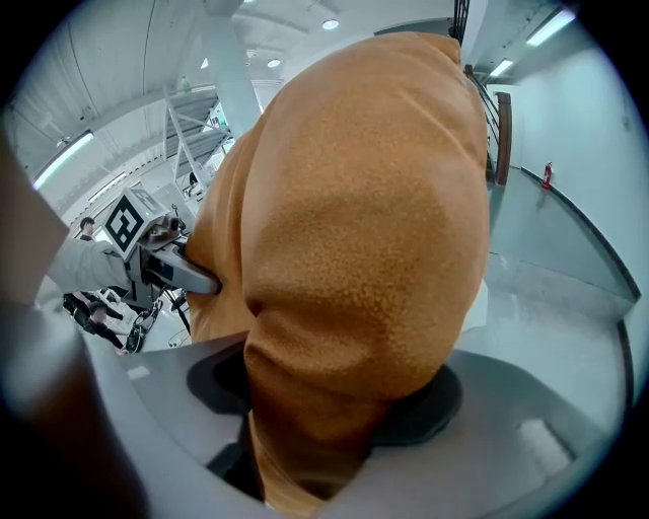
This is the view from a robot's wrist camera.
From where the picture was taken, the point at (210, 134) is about 103.1 cm away.
